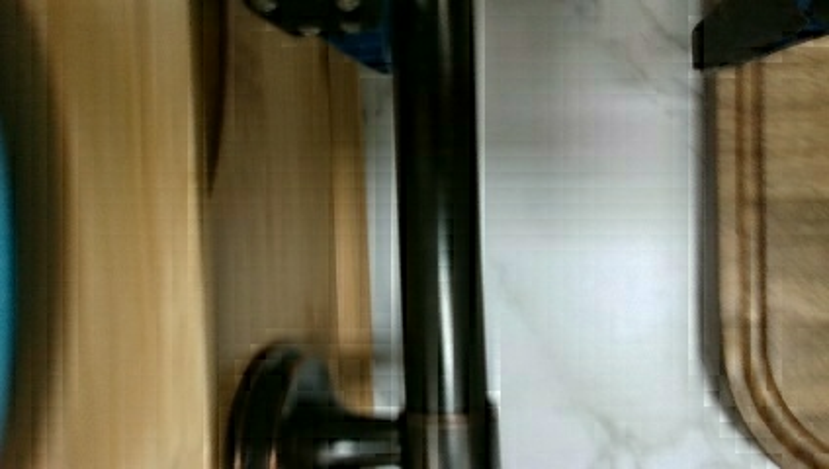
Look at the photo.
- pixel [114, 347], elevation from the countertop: 5.1 in
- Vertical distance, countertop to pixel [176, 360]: 5.1 in
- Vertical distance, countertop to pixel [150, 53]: 5.1 in
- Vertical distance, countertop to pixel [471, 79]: 3.3 in
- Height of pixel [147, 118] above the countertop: 5.1 in
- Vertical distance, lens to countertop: 9.2 in
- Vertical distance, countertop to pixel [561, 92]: 0.0 in
